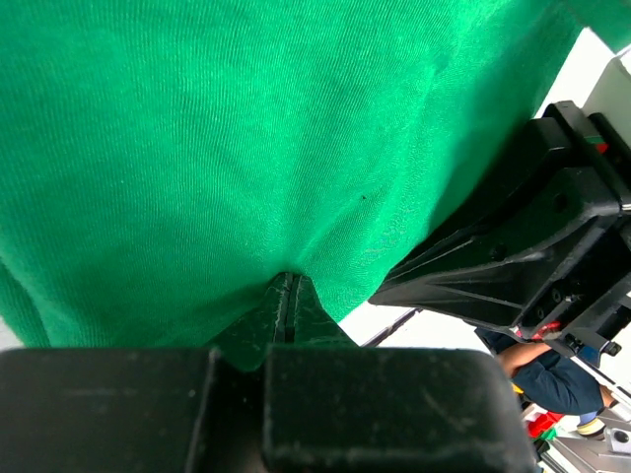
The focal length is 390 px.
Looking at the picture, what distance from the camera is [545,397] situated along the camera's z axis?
1339 millimetres

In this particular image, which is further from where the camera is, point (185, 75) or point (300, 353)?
point (185, 75)

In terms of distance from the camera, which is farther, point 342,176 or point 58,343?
point 342,176

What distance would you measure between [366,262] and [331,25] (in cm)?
10.1

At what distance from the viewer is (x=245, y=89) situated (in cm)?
8.2

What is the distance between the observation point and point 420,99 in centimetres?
12.4

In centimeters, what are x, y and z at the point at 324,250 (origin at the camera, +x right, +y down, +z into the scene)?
(0.6, 0.4, 14.7)

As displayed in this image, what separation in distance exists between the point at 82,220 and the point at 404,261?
0.517 feet

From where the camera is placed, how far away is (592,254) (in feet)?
0.517

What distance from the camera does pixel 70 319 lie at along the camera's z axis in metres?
0.091

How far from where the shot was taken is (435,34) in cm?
10.3

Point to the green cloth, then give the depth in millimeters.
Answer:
(246, 138), 90 millimeters

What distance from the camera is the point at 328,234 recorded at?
14.2 cm

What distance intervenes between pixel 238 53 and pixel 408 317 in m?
0.311

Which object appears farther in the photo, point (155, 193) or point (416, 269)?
point (416, 269)

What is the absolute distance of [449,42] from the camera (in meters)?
0.111

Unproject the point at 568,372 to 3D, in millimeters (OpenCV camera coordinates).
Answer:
(912, 465, 1341)

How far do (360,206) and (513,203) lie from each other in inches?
2.96
